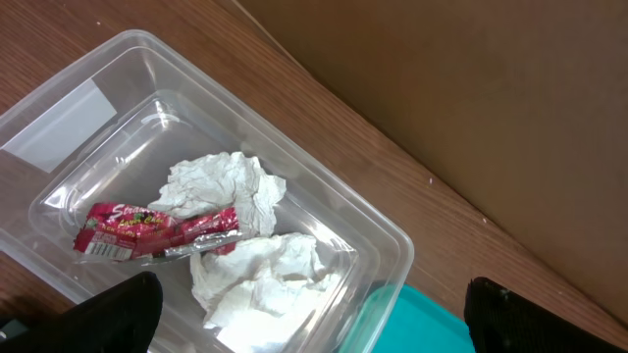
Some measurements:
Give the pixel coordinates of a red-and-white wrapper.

[147, 227]

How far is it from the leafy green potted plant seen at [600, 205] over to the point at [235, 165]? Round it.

I can't answer that: there isn't a leafy green potted plant in the photo.

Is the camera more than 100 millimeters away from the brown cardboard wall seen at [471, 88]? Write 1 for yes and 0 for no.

1

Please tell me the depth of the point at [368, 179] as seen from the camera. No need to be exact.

About 410 millimeters.

